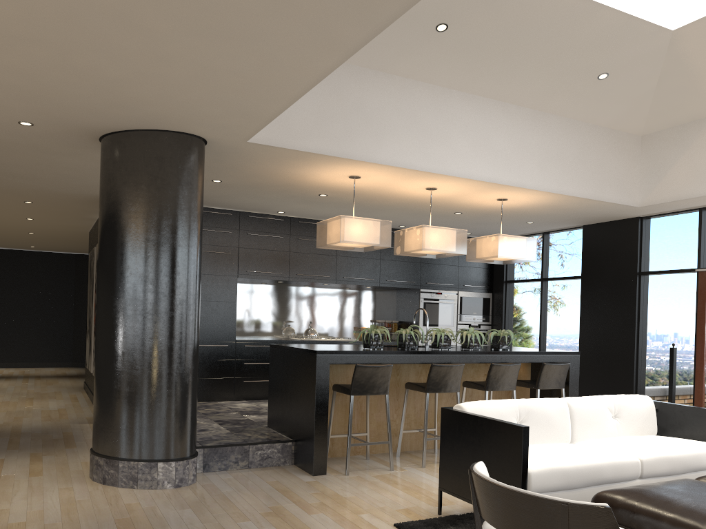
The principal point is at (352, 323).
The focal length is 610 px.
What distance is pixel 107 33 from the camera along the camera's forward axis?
3052 millimetres

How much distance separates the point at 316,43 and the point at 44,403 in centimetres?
751

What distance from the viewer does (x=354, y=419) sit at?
19.6 feet

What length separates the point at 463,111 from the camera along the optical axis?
19.1 feet

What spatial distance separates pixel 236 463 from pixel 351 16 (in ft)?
12.3

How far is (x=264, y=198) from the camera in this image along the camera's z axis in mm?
7126

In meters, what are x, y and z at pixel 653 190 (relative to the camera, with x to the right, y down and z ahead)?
(3.38, -1.49, 6.84)

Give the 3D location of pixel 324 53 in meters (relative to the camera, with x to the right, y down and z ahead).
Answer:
(-0.15, -1.42, 3.21)

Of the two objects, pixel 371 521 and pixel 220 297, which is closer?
pixel 371 521

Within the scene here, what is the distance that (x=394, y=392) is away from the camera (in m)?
6.19

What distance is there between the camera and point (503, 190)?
6344mm

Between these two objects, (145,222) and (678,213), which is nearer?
(145,222)

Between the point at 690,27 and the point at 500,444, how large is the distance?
409cm

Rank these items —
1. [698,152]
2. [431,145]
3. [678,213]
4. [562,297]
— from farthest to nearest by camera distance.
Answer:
1. [562,297]
2. [678,213]
3. [698,152]
4. [431,145]

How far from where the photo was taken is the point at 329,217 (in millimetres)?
8330

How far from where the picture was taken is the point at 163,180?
463 cm

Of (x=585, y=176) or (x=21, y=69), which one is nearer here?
(x=21, y=69)

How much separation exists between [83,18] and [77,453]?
411 cm

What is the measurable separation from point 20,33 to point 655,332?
23.4 ft

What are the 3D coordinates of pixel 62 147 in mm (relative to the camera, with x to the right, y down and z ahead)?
(-2476, -1498, 5185)

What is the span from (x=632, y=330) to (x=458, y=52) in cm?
428

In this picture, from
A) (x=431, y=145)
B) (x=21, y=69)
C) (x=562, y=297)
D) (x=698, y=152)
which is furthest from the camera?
(x=562, y=297)

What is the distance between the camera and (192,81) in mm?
3646
